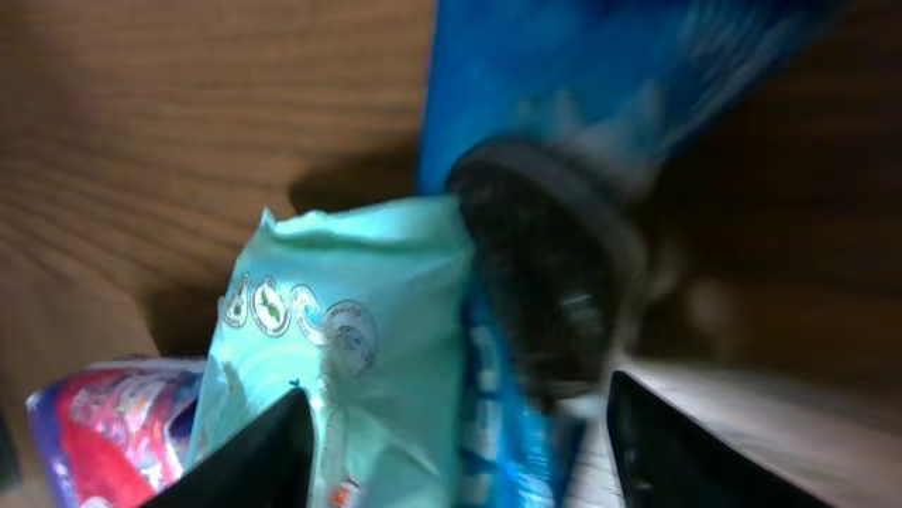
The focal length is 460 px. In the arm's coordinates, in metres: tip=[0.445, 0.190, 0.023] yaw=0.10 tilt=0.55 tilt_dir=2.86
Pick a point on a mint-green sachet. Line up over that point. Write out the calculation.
Mint-green sachet: at (340, 326)
Spot straight below the gripper: (445, 420)
Offset right in the picture ≈ -0.019 m
Offset up in the picture ≈ 0.021 m
Picture right, in the arm's axes = (cos(yaw), sin(yaw)) = (cos(0.10), sin(0.10)) = (0.995, 0.100)
Picture up, in the arm's axes = (-sin(yaw), cos(yaw)) = (-0.100, 0.995)
Move = offset right · picture right + offset up · picture up = -0.019 · (0.995, 0.100) + 0.021 · (-0.100, 0.995) = (-0.021, 0.019) m
Target = tip + move = (0.445, 0.190) + (-0.021, 0.019) = (0.424, 0.209) m
Length of the move = √((-0.021)² + 0.019²) = 0.028 m
Lined up to begin with (within 0.02 m)? 0.028 ≥ 0.02, so no
